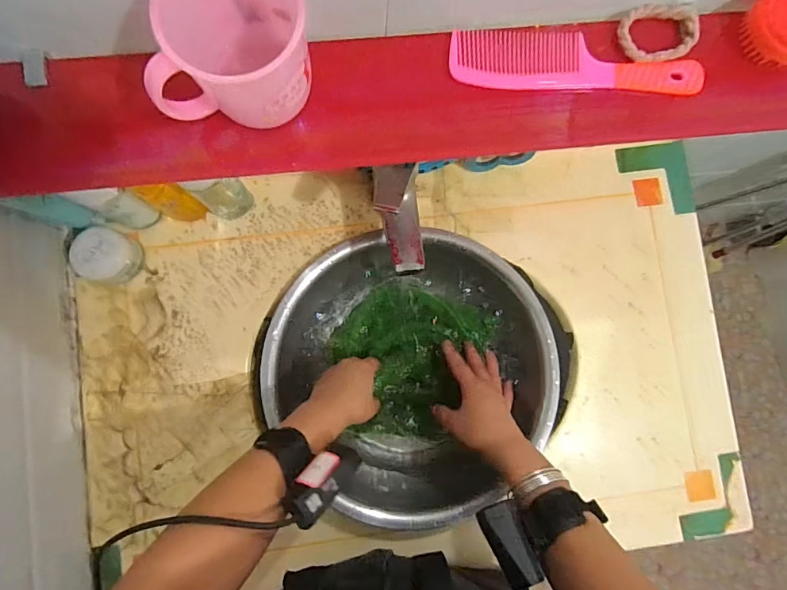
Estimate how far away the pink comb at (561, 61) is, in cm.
35.4
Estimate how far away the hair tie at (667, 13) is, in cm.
35.4
